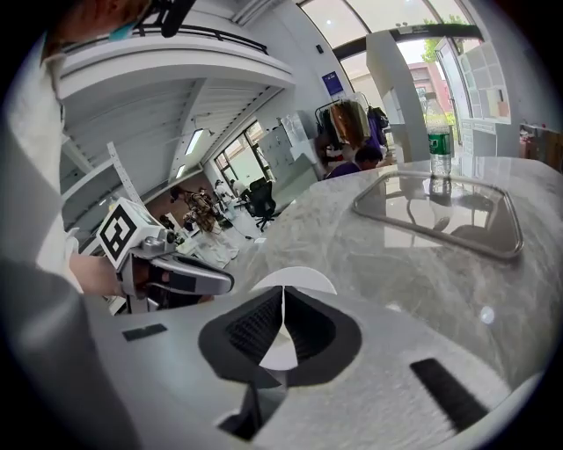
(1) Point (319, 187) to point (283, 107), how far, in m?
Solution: 3.32 meters
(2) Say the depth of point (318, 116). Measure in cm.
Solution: 229 centimeters
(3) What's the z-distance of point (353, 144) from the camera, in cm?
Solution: 219 centimeters
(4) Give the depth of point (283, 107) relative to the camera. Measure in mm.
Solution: 2643 millimeters
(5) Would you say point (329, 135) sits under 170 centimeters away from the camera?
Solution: no
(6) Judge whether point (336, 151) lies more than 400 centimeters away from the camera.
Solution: no
